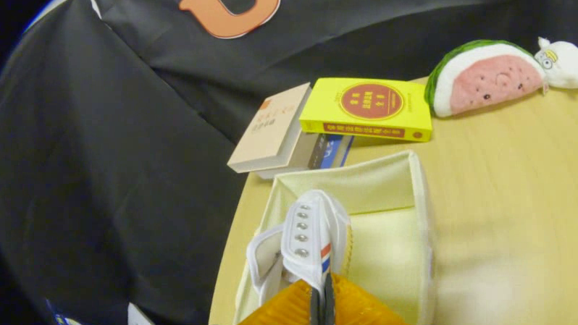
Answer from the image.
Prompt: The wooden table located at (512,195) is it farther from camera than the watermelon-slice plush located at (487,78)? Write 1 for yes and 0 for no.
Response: 0

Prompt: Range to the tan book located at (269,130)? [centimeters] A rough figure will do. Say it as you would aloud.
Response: fifty-three centimetres

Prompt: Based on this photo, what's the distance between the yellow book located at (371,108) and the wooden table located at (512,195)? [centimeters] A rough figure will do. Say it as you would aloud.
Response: thirty-three centimetres

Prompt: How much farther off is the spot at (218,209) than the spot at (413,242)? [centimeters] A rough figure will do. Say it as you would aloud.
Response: sixty-five centimetres

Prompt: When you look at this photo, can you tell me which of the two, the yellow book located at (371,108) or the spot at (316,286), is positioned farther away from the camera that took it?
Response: the yellow book located at (371,108)

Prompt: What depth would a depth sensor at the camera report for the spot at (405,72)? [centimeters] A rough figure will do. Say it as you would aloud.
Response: sixty-two centimetres

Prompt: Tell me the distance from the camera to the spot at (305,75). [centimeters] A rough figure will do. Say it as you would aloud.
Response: seventy-four centimetres

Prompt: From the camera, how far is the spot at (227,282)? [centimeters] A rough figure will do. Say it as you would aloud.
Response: forty-two centimetres

